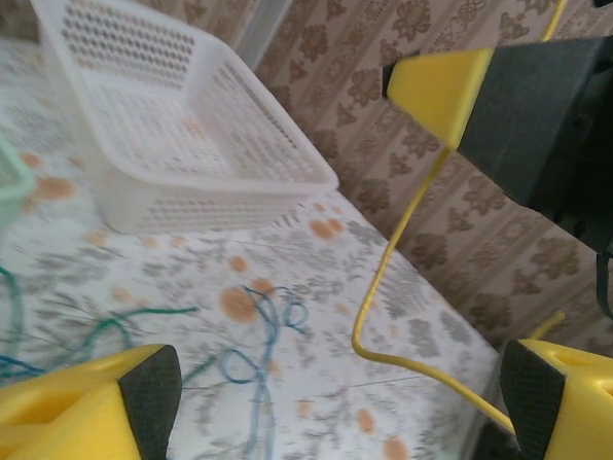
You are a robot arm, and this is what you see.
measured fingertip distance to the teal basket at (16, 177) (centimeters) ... 27
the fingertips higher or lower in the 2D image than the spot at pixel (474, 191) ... lower
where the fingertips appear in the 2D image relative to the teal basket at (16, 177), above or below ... below
